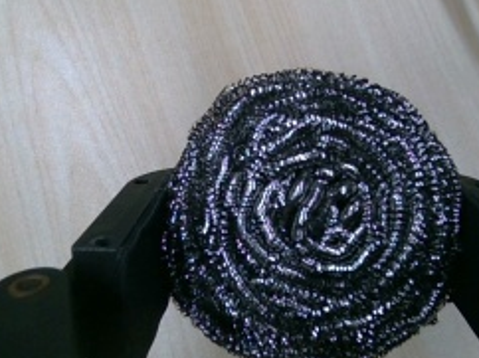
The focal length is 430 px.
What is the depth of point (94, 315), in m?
0.07
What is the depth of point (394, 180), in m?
0.08
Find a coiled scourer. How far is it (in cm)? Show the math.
Location: (307, 246)
Endpoints: (168, 208), (454, 237)
Span in the image = √((454 - 168)² + (237 - 208)²) = 287 px
Actual span ≈ 5.6 cm
Distance from the camera = focal length · actual span / span in the image = 430 · 5.6 / 287 = 8.4 cm
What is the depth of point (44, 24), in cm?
16.1
